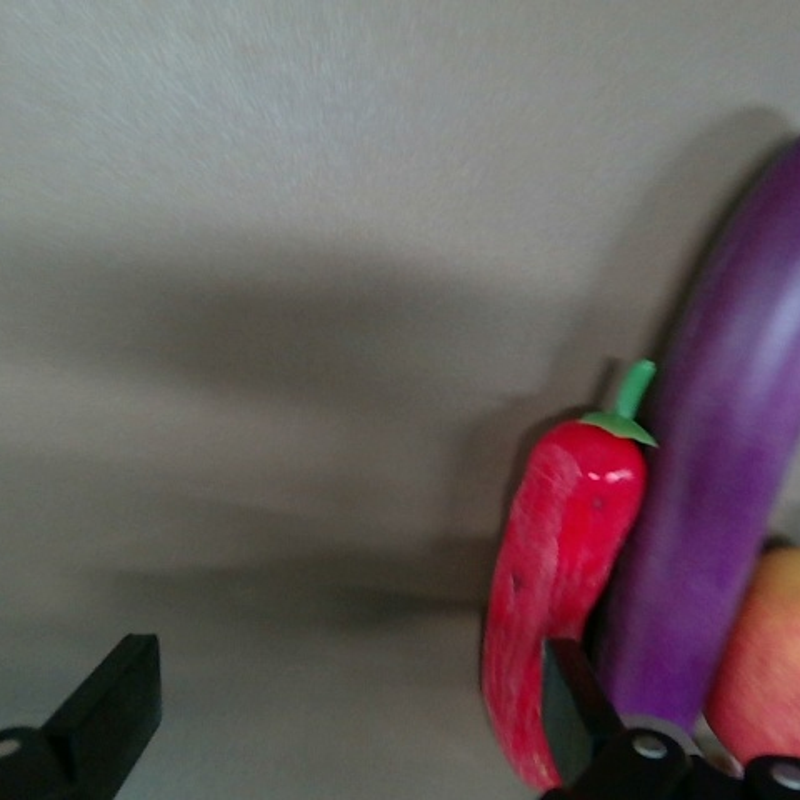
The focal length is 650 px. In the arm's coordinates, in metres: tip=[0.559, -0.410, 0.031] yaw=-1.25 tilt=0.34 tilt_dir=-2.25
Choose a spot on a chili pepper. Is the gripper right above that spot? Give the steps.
Chili pepper: at (575, 504)
Where the gripper would land: (336, 563)
Gap right in the image ~ 0.063 m
Gap up in the image ~ 0.030 m
Image right, in the arm's axes = (cos(yaw), sin(yaw)) = (cos(-1.25), sin(-1.25)) = (0.315, -0.949)
Image up, in the arm's axes = (-sin(yaw), cos(yaw)) = (0.949, 0.315)
Move = gap right * image right + gap up * image up = 0.063 * (0.315, -0.949) + 0.030 * (0.949, 0.315) = (0.048, -0.050) m
New position = tip + move = (0.559, -0.410) + (0.048, -0.050) = (0.607, -0.460) m
Length of the move = sqrt(0.048**2 + (-0.050)**2) = 0.069 m
Lined up (within 0.02 m)? 0.069 >= 0.02, so no
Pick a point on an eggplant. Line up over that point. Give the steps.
Eggplant: at (785, 275)
Where the gripper would land: (336, 563)
Gap right in the image ~ 0.112 m
Gap up in the image ~ 0.088 m
Image right, in the arm's axes = (cos(yaw), sin(yaw)) = (cos(-1.25), sin(-1.25)) = (0.315, -0.949)
Image up, in the arm's axes = (-sin(yaw), cos(yaw)) = (0.949, 0.315)
Move = gap right * image right + gap up * image up = 0.112 * (0.315, -0.949) + 0.088 * (0.949, 0.315) = (0.119, -0.079) m
New position = tip + move = (0.559, -0.410) + (0.119, -0.079) = (0.678, -0.489) m
Length of the move = sqrt(0.119**2 + (-0.079)**2) = 0.143 m
Lined up already (within 0.02 m)? 0.143 >= 0.02, so no
